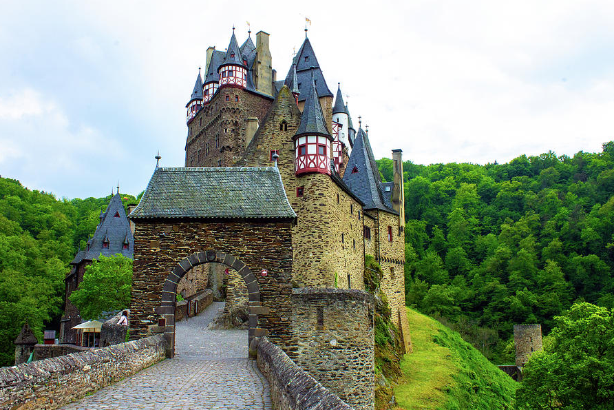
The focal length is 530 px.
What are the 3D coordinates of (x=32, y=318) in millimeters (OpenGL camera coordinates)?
(-22842, -9373, -44309)

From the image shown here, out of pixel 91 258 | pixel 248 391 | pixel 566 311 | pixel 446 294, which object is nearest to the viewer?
pixel 248 391

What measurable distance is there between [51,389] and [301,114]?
2452cm

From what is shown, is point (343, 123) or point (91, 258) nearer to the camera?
point (91, 258)

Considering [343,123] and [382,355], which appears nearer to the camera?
[382,355]

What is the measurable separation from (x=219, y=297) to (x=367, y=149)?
15711 millimetres

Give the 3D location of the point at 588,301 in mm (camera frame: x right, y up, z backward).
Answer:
(32157, -10989, -60942)

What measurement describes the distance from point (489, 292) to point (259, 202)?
178 ft

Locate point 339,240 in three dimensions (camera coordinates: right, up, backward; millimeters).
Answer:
(1779, -1909, -29064)

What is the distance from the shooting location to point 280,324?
16184 mm

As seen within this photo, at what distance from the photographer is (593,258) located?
63072mm

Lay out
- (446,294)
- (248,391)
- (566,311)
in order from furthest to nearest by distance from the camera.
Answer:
(446,294) > (566,311) > (248,391)

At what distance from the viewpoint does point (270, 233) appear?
16.8 meters

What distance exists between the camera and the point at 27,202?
216 feet

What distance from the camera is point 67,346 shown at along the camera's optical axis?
1051 inches

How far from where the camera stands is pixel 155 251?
16.6 m

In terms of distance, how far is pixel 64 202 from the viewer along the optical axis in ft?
239

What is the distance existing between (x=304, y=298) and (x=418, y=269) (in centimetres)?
5480

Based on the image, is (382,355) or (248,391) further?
(382,355)

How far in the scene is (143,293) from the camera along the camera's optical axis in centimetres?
1641

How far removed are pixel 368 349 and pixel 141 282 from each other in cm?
745

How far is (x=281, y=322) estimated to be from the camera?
16.2 m

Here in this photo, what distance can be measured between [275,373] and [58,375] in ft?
11.3
